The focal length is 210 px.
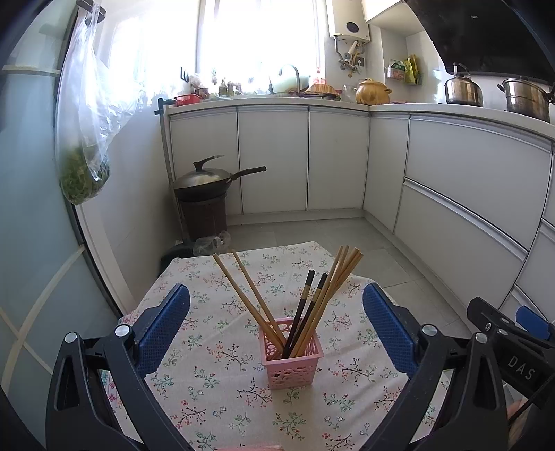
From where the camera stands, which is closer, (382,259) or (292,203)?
(382,259)

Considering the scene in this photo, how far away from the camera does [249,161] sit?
46.45 inches

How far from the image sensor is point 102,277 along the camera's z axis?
0.347 m

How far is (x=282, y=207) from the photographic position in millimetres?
1343

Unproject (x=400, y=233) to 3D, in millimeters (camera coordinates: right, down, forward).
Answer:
(647, 34, 994)

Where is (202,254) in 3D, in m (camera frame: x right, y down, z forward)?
(-0.313, 0.117, 0.848)

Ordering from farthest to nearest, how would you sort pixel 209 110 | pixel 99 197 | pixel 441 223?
pixel 209 110 > pixel 441 223 > pixel 99 197

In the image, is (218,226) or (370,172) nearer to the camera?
(218,226)

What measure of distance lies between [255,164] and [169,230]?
0.604 meters

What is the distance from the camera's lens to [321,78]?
144.9cm

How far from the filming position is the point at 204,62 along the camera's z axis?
1356 millimetres

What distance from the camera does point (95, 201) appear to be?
350mm

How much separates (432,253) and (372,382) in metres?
0.734

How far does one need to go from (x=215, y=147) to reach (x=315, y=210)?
741 millimetres

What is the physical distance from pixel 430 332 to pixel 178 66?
161.6cm

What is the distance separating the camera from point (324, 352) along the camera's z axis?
32.3cm

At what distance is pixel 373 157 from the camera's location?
1.186 meters
